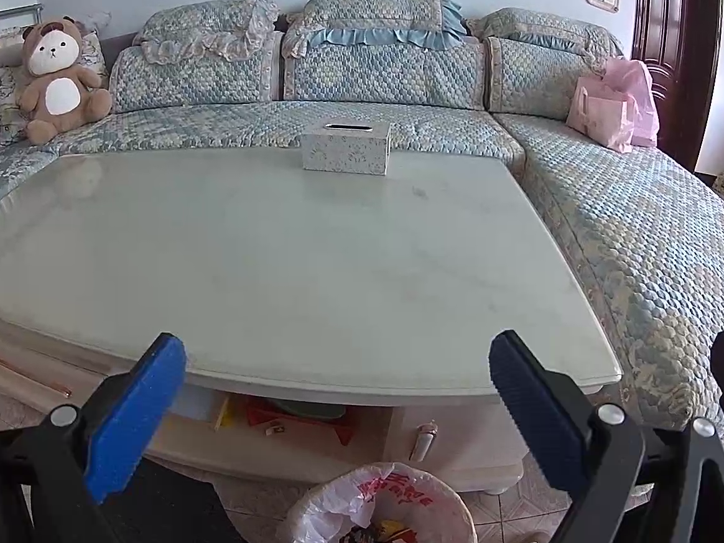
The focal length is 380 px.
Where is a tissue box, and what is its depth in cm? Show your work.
Position in the image: (346, 146)
Endpoints: (300, 142), (389, 149)
Apparent size = sqrt((389 - 300)**2 + (149 - 142)**2) = 89 px
Physical size ~ 18.9 cm
Depth = focal length * physical size / apparent size = 380 * 18.9 / 89 = 80.7 cm
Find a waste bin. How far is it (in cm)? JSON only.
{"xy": [383, 537], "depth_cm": 50.0}
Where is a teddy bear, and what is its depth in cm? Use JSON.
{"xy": [58, 79], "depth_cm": 140.9}
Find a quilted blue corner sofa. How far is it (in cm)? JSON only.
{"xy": [652, 232], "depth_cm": 70.7}
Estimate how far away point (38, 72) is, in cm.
133.7
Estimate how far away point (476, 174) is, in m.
0.832
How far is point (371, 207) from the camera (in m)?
0.699
